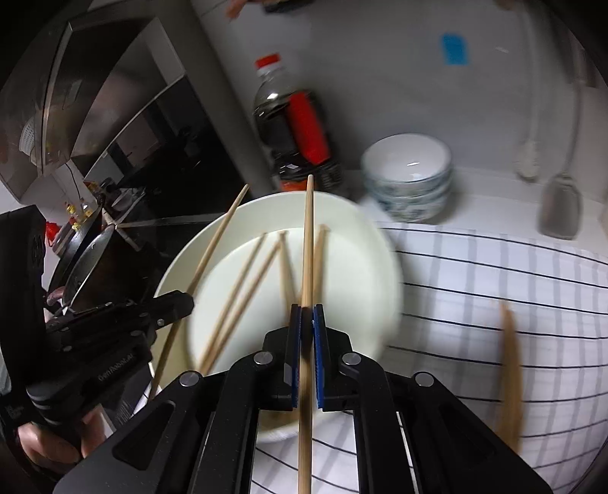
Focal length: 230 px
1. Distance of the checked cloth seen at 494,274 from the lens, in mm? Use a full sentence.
Looking through the camera, the checked cloth seen at 494,274 is about 208 mm away.
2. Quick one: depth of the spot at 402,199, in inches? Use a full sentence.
The camera is separated from the spot at 402,199 by 9.8 in.
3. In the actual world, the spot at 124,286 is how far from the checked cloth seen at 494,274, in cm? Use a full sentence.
The spot at 124,286 and the checked cloth seen at 494,274 are 53.5 cm apart.
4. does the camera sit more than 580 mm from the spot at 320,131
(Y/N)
N.
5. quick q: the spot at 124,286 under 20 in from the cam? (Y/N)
Y.
